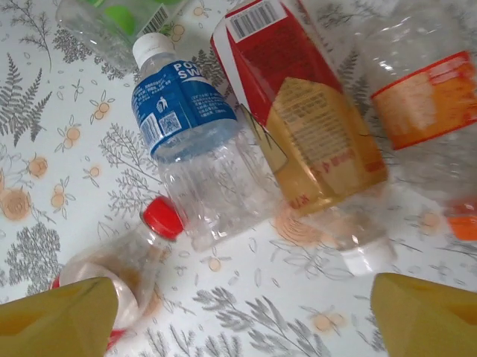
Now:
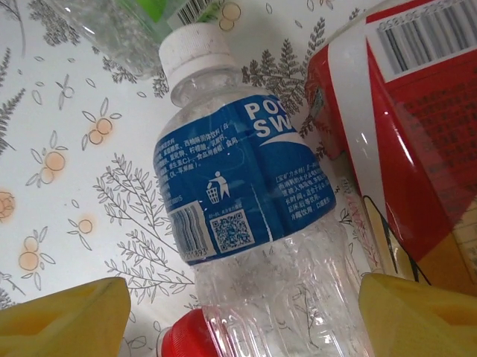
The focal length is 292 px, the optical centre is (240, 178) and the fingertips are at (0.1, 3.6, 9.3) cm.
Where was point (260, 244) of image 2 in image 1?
[185, 129]
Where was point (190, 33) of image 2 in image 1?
[147, 37]
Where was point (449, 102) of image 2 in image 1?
[264, 47]
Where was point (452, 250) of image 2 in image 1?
[274, 115]
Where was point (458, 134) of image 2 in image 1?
[269, 61]
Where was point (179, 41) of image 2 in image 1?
[142, 42]
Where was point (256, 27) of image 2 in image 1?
[194, 37]
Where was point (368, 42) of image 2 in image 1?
[226, 26]
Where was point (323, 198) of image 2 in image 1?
[220, 109]
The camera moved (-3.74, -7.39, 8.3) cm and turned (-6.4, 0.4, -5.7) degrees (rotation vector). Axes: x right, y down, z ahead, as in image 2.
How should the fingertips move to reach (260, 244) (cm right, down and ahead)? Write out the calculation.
Same point in image 1: (185, 129)
Lens distortion: small
Corrected for the turn = (185, 129) rotated by (6.4, -0.4, 5.7) degrees = (188, 89)
Parallax in y = 89 - 244 = -155 px
Pixels from centre = 89 - 178 = -89 px
Depth = (focal length × move down - pixels from centre × move ahead) / parallax = (292 × (-7.39) - (-89) × 8.3) / (-155) = (-2157.88 - (-738.7)) / (-155) = -1419.18 / (-155) = 9.2 cm
Right of the camera = (x - centre x) × depth / focal length = (260 - 240) × 9.2 / 292 = 0.6 cm
Down from the camera = (y - centre y) × depth / focal length = (244 - 178) × 9.2 / 292 = 2.1 cm
From the fingertips = (right, down, depth) - fingertips = (0.6, 2.1, 9.2) - (0.1, 3.6, 9.3) = (0.5, -1.5, -0.1) cm
Between the fingers? maybe
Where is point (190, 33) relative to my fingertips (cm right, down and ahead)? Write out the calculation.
Same point in image 1: (147, 37)
Lens distortion: small
Corrected for the turn = (147, 37) rotated by (6.4, -0.4, 5.7) degrees = (156, -16)
Parallax in y = -16 - 33 = -49 px
Pixels from centre = -16 - 178 = -194 px
Depth = (focal length × move down - pixels from centre × move ahead) / parallax = (292 × (-7.39) - (-194) × 8.3) / (-49) = (-2157.88 - (-1610.2)) / (-49) = -547.68 / (-49) = 11.2 cm
Right of the camera = (x - centre x) × depth / focal length = (190 - 240) × 11.2 / 292 = -1.9 cm
Down from the camera = (y - centre y) × depth / focal length = (33 - 178) × 11.2 / 292 = -5.6 cm
From the fingertips = (right, down, depth) - fingertips = (-1.9, -5.6, 11.2) - (0.1, 3.6, 9.3) = (-2.0, -9.2, 1.9) cm
Between the fingers? no
